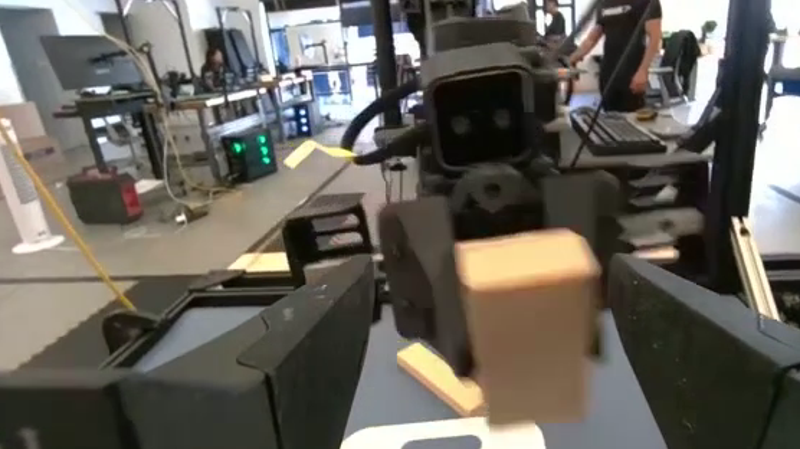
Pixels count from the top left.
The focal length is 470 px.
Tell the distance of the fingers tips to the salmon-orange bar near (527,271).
1.0 cm
